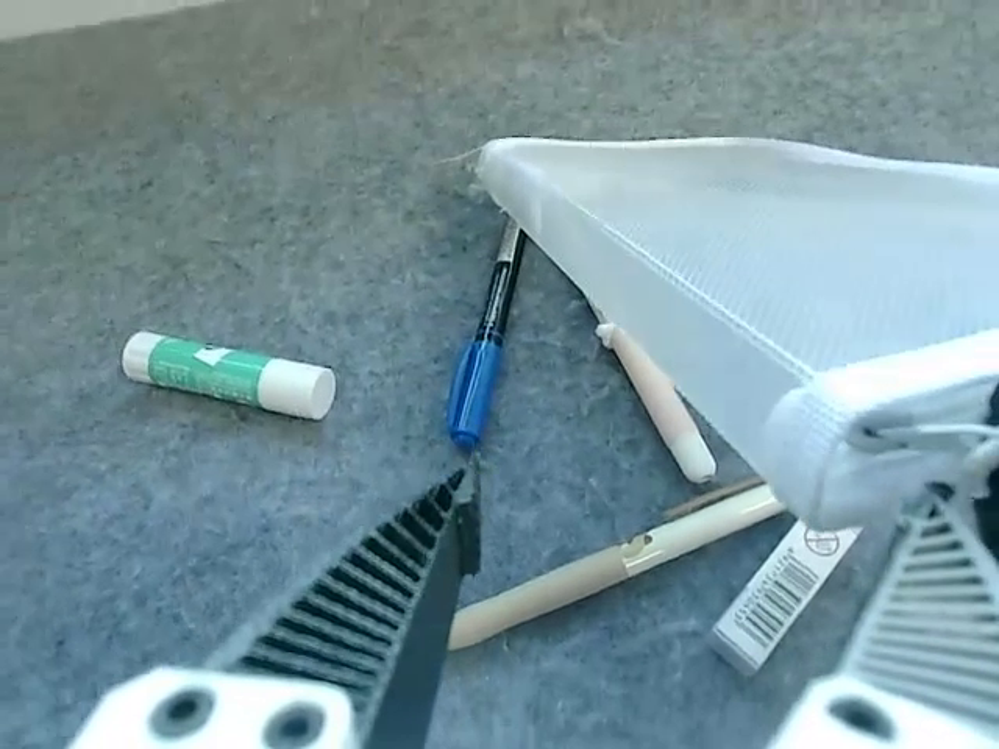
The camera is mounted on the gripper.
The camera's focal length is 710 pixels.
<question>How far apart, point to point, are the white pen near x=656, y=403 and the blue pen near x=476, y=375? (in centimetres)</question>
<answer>Approx. 6.7 centimetres</answer>
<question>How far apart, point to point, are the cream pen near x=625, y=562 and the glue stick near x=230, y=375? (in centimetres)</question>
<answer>Approx. 16.2 centimetres</answer>
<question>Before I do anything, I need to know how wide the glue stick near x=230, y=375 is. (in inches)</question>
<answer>Approx. 0.8 inches</answer>
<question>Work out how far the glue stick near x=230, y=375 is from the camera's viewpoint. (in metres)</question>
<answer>Approx. 0.273 metres</answer>
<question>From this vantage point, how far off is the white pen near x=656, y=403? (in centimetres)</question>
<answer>Approx. 25.5 centimetres</answer>
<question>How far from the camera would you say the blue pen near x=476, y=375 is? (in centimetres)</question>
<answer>Approx. 26.7 centimetres</answer>
